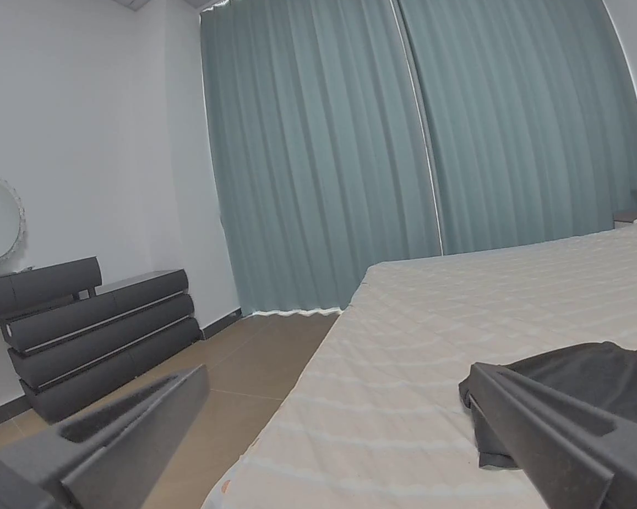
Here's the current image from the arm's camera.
Q: How far is pixel x=257, y=136 from where the picture was taken? Reply in plain English.
A: Pixel x=257, y=136 appears at a camera distance of 7.0 ft.
Q: What distance is pixel x=261, y=299 from the camera at? Reply in plain English.
A: The range from the camera to pixel x=261, y=299 is 7.8 ft.
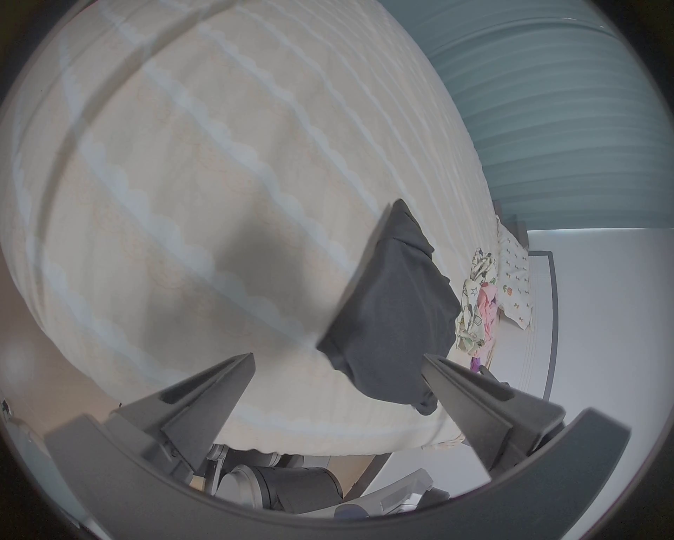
Q: How far is pixel x=234, y=293 from where the picture was taken? Reply in plain English.
A: Pixel x=234, y=293 appears at a camera distance of 0.4 ft.
Q: What distance is pixel x=354, y=389 from the camera at? Reply in plain English.
A: The range from the camera to pixel x=354, y=389 is 0.6 ft.
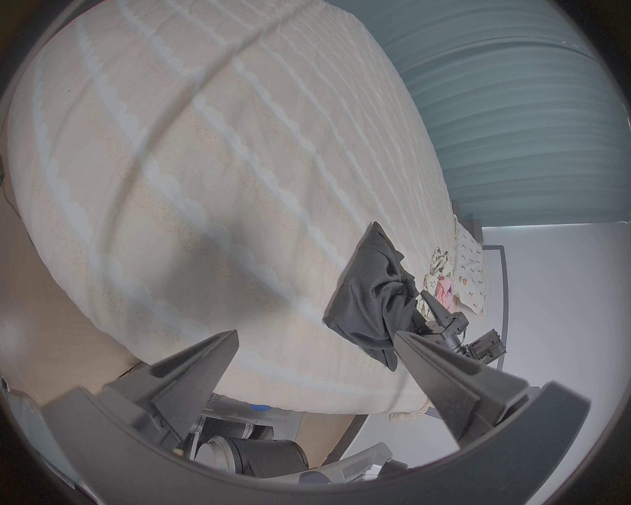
Q: How far is pixel x=416, y=188 from where the picture was taken? Reply in plain English.
A: Pixel x=416, y=188 appears at a camera distance of 1.6 ft.
Q: What distance is pixel x=167, y=216 from the camera at? Reply in plain English.
A: The range from the camera to pixel x=167, y=216 is 0.3 ft.
